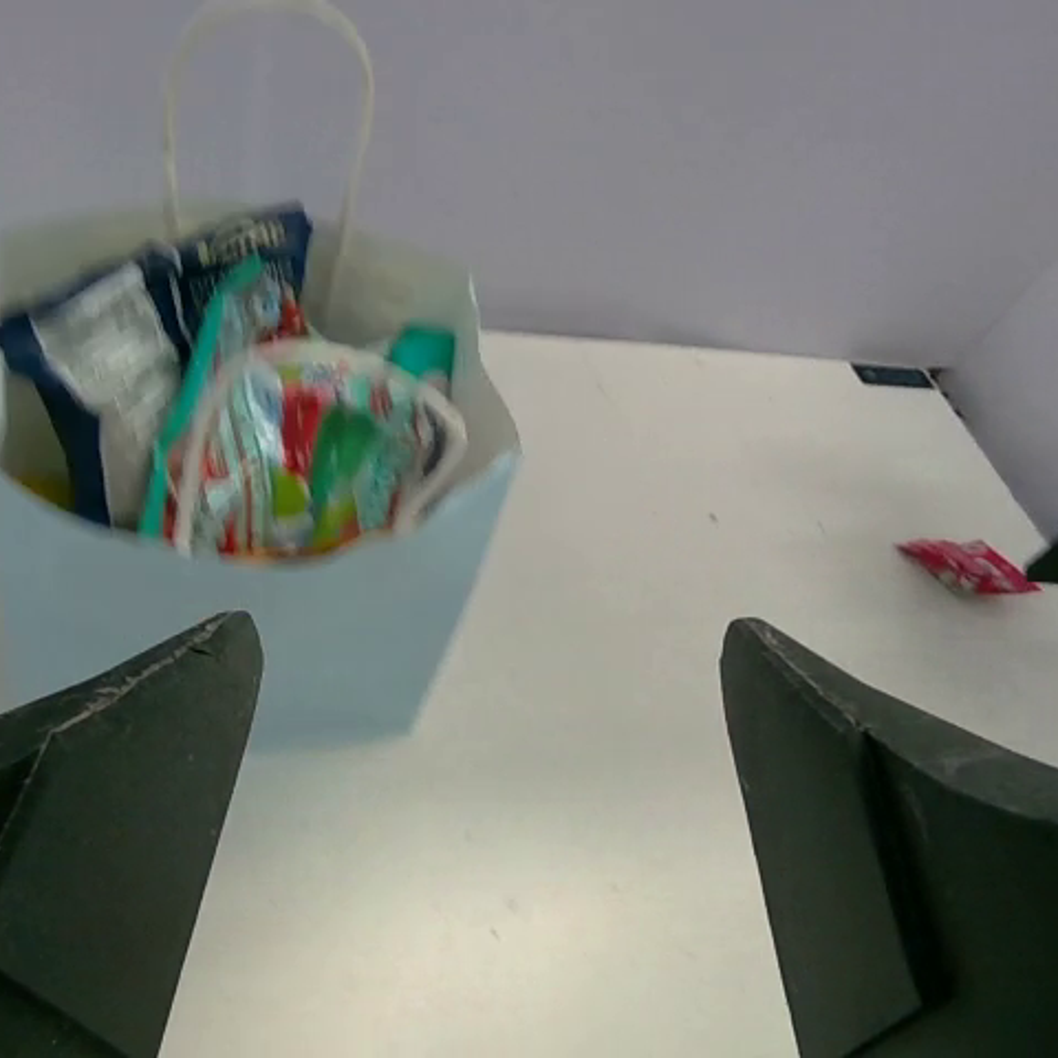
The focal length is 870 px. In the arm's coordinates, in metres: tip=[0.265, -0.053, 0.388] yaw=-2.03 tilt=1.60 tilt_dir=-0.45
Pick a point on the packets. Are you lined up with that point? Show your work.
Packets: at (281, 441)
Going straight down, the gripper lands at: (272, 1051)
Offset right in the picture ≈ -0.053 m
Offset up in the picture ≈ 0.179 m
Picture right, in the arm's axes = (cos(yaw), sin(yaw)) = (cos(-2.03), sin(-2.03)) = (-0.443, -0.896)
Picture up, in the arm's axes = (-sin(yaw), cos(yaw)) = (0.896, -0.443)
Move = offset right × picture right + offset up × picture up = -0.053 × (-0.443, -0.896) + 0.179 × (0.896, -0.443) = (0.184, -0.032) m
New position = tip + move = (0.265, -0.053) + (0.184, -0.032) = (0.449, -0.085) m
Distance to move = √(0.184² + (-0.032)²) = 0.187 m
Lined up (within 0.02 m)? 0.187 ≥ 0.02, so no
